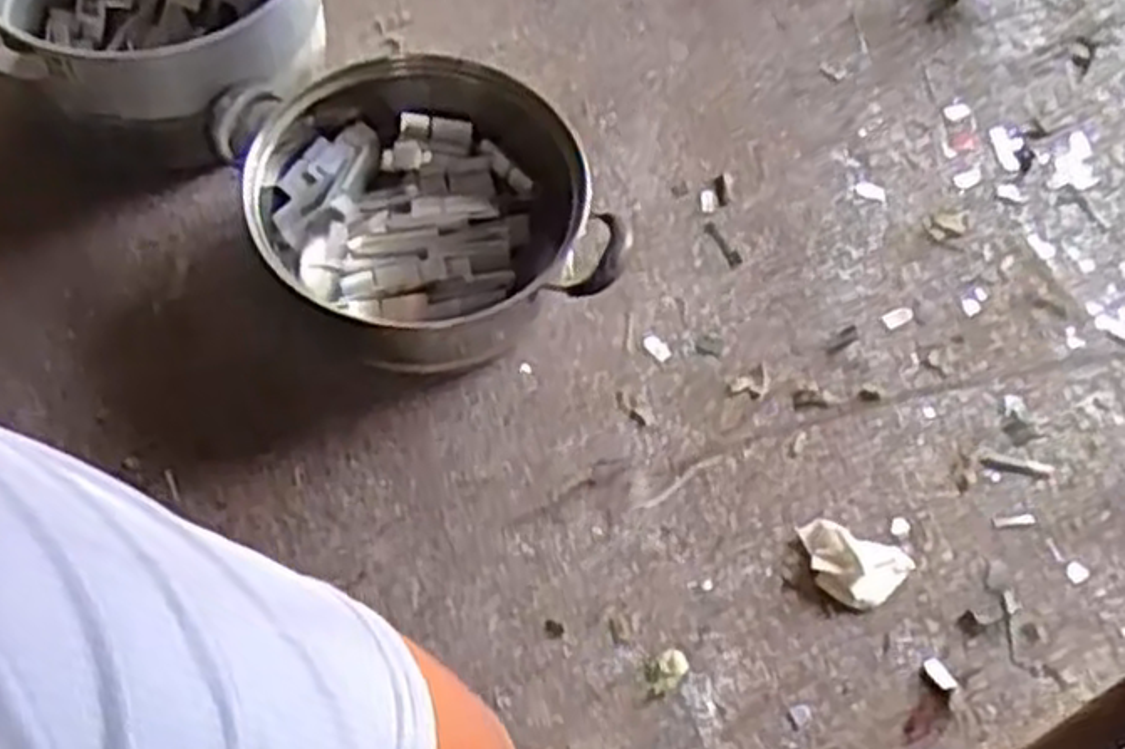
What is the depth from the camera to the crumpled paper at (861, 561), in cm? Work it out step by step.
Edge pixels: (796, 530), (910, 575)
Physical size across the line of sight ~ 9.2 cm
Size in the image = sqrt((910 - 796)**2 + (575 - 530)**2) = 123 px
Focal length ~ 1200 px
Depth = focal length * physical size / size in the image = 1200 * 9.2 / 123 = 89.8 cm
